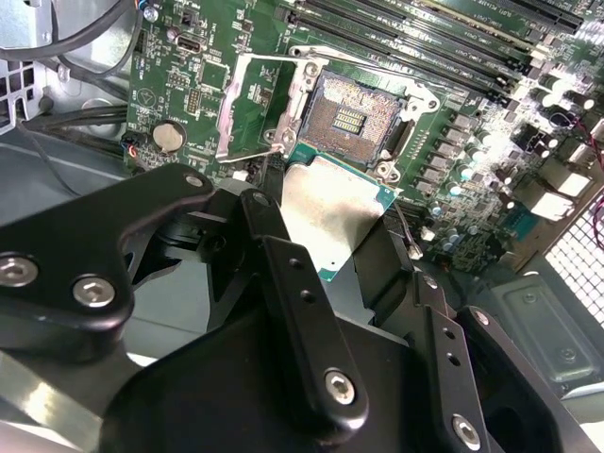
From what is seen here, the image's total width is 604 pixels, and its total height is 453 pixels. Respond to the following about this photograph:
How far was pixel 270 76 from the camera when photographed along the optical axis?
9.30 inches

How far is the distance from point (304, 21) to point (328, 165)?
0.397ft

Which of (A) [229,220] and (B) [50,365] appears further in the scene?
(A) [229,220]

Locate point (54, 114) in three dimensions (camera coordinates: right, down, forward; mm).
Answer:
(-172, -76, 258)

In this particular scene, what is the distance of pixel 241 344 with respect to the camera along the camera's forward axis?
0.073m

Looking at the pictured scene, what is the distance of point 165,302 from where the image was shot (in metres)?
0.198

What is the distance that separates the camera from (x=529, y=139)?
251mm

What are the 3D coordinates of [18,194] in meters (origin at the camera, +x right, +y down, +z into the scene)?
(-0.171, -0.017, 0.225)

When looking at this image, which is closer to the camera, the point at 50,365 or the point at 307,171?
the point at 50,365

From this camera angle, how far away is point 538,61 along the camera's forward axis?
221 millimetres

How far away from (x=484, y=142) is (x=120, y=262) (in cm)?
24.8

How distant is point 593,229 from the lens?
0.237 meters

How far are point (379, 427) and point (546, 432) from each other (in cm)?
4.6

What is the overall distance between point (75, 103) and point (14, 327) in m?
0.257

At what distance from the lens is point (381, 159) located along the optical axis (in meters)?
0.264

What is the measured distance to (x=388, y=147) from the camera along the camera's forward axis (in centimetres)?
26.1

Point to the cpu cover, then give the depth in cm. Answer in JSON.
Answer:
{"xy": [228, 108], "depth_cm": 19.6}

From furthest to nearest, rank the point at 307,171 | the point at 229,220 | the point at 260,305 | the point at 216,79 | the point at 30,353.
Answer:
the point at 216,79
the point at 307,171
the point at 229,220
the point at 260,305
the point at 30,353
